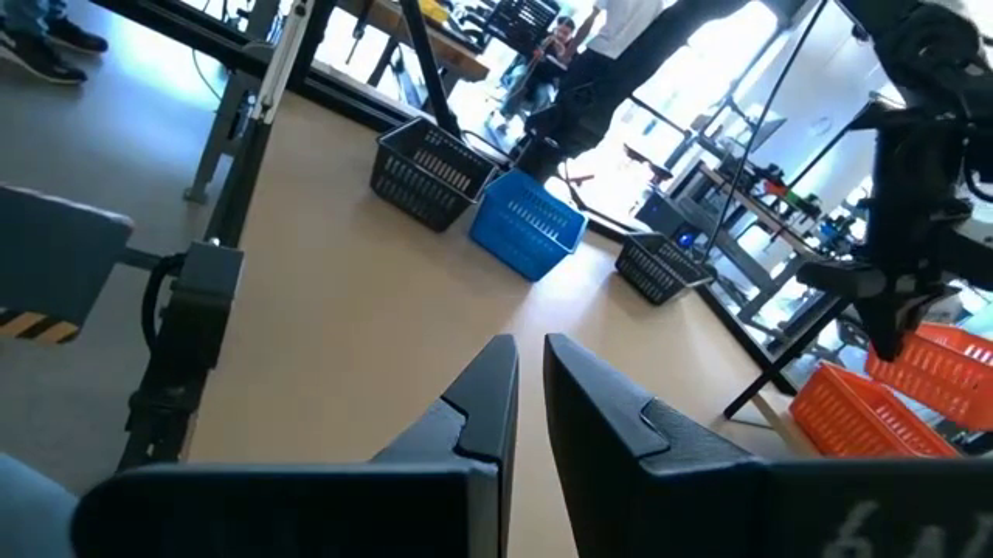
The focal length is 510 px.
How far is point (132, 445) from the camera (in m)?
0.208
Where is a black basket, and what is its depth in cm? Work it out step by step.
Pixel: (660, 270)
Endpoints: (626, 238), (683, 291)
Size in pixels = √((683 - 626)² + (291 - 238)²) = 78 px
Real size ≈ 10.6 cm
Depth = focal length · real size / size in pixels = 510 · 10.6 / 78 = 69.3 cm
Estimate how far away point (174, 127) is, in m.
1.680
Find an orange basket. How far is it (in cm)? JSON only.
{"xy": [854, 417], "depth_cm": 45.9}
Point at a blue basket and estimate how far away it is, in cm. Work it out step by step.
Pixel: (529, 230)
Endpoints: (485, 196), (567, 255)
Size in pixels = √((567 - 485)² + (255 - 196)²) = 101 px
Real size ≈ 10.2 cm
Depth = focal length · real size / size in pixels = 510 · 10.2 / 101 = 51.5 cm
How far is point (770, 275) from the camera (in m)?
3.540
